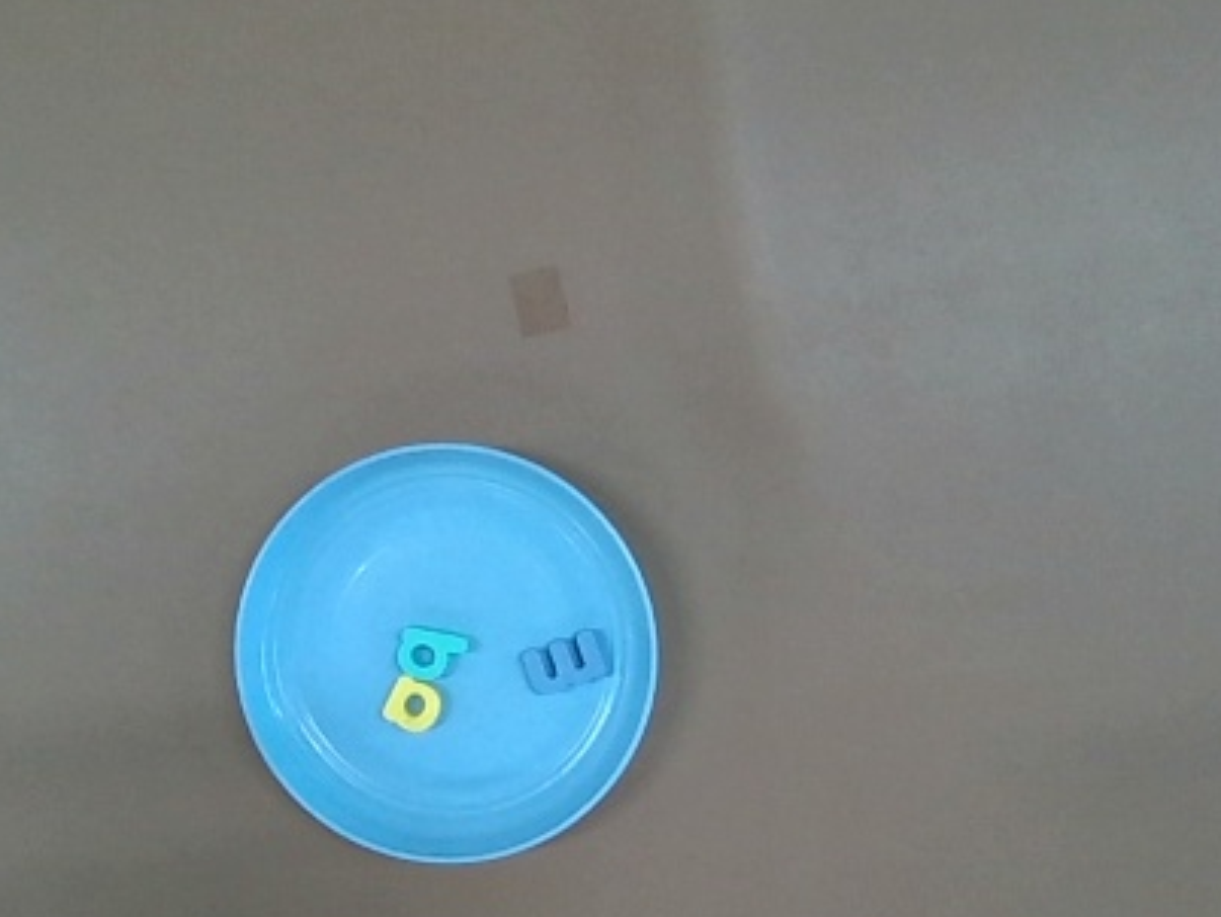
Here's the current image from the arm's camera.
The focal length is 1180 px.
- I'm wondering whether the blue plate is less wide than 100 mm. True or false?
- False.
